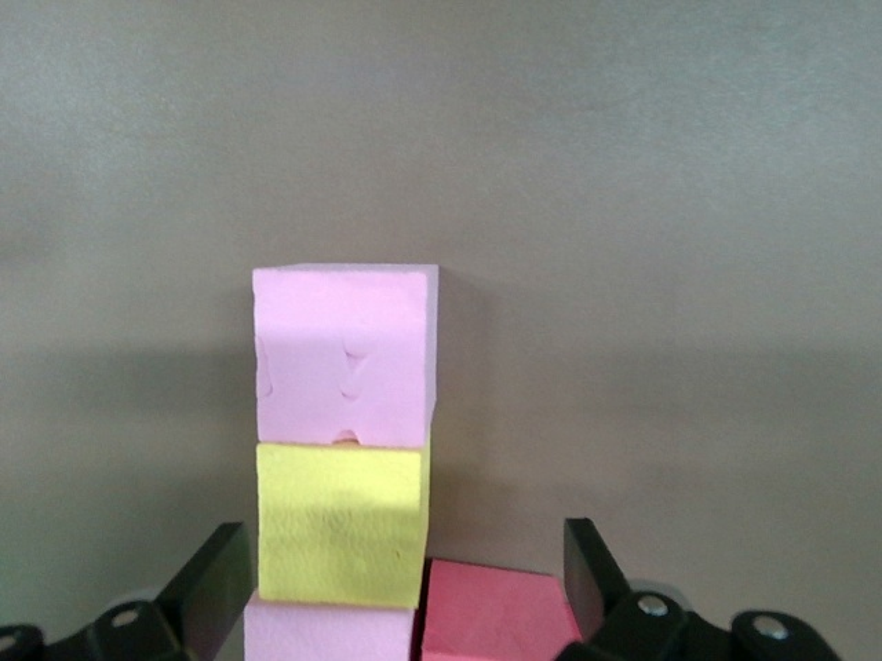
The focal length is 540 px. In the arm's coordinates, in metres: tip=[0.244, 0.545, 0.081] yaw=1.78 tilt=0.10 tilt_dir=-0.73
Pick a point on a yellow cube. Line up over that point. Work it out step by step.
Yellow cube: at (345, 510)
Spot straight below the gripper: (418, 490)
Error right in the image ≈ -0.026 m
Error up in the image ≈ -0.008 m
Image right, in the arm's axes = (cos(yaw), sin(yaw)) = (cos(1.78), sin(1.78)) = (-0.208, 0.978)
Image up, in the arm's axes = (-sin(yaw), cos(yaw)) = (-0.978, -0.208)
Move = error right · image right + error up · image up = -0.026 · (-0.208, 0.978) + (-0.008) · (-0.978, -0.208) = (0.013, -0.024) m
Goal = tip + move = (0.244, 0.545) + (0.013, -0.024) = (0.257, 0.521) m
Distance to move = √(0.013² + (-0.024)²) = 0.027 m
Already lined up (within 0.02 m)? 0.027 ≥ 0.02, so no
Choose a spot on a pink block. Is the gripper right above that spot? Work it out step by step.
Pink block: at (488, 613)
Spot straight below the gripper: (418, 490)
Error right in the image ≈ 0.025 m
Error up in the image ≈ -0.066 m
Image right, in the arm's axes = (cos(yaw), sin(yaw)) = (cos(1.78), sin(1.78)) = (-0.208, 0.978)
Image up, in the arm's axes = (-sin(yaw), cos(yaw)) = (-0.978, -0.208)
Move = error right · image right + error up · image up = 0.025 · (-0.208, 0.978) + (-0.066) · (-0.978, -0.208) = (0.059, 0.038) m
Goal = tip + move = (0.244, 0.545) + (0.059, 0.038) = (0.303, 0.583) m
Distance to move = √(0.059² + 0.038²) = 0.070 m
Lined up (within 0.02 m)? 0.070 ≥ 0.02, so no
